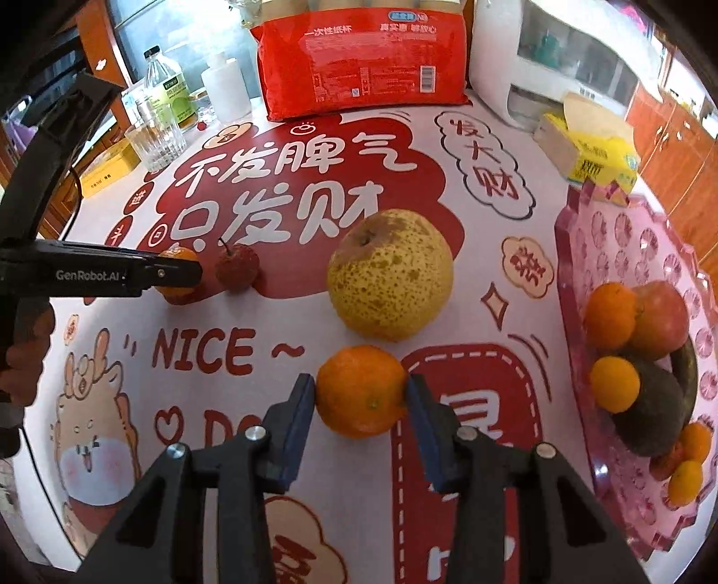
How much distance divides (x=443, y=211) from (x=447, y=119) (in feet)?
0.635

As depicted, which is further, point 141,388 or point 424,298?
point 141,388

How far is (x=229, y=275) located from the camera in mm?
168

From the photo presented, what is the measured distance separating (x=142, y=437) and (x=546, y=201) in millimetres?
412

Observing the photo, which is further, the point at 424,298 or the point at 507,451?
the point at 424,298

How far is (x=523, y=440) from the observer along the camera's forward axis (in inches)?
5.14

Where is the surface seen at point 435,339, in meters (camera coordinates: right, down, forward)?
(0.046, 0.018, 0.162)

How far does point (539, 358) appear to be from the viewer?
15.1cm

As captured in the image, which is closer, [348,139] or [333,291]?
[333,291]

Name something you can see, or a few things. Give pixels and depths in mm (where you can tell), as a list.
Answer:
- red packet [366, 63]
- yellow tissue box [588, 151]
- pear [389, 274]: 120 mm
- pink tray [628, 234]
- red apple [664, 319]
- avocado [651, 409]

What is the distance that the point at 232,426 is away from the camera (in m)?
0.144

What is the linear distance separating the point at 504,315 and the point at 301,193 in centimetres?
19.3

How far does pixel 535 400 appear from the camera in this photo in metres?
0.140

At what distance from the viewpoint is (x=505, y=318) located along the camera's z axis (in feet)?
0.543

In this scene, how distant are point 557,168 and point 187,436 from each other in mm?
453

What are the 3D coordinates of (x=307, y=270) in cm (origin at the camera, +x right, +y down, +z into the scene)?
(-3.7, -2.7, 18.9)

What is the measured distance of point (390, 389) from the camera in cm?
11.5

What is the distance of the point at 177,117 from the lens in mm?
308
